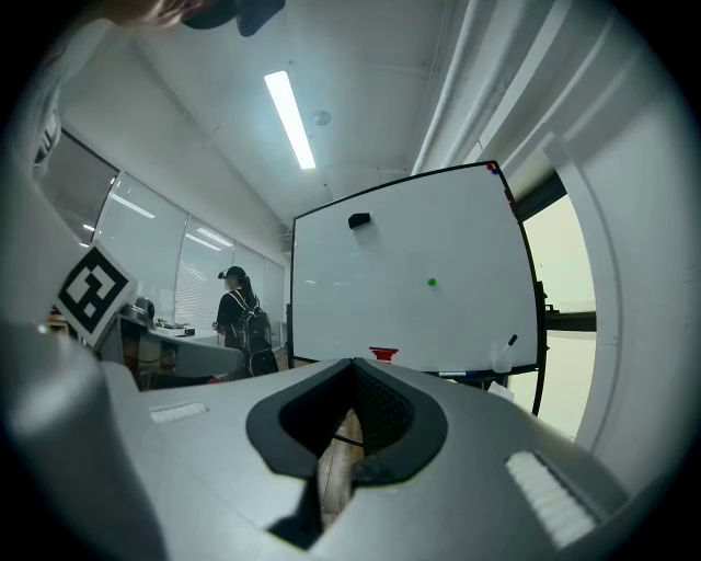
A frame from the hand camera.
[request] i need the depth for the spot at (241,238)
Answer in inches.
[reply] 118.2 inches
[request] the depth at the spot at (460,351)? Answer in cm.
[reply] 54.5 centimeters
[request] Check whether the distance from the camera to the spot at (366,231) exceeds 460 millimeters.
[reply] yes
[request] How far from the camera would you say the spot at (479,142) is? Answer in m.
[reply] 0.666 meters
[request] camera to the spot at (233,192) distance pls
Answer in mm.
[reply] 2566 millimeters
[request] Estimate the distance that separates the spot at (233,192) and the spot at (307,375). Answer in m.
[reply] 3.743 meters
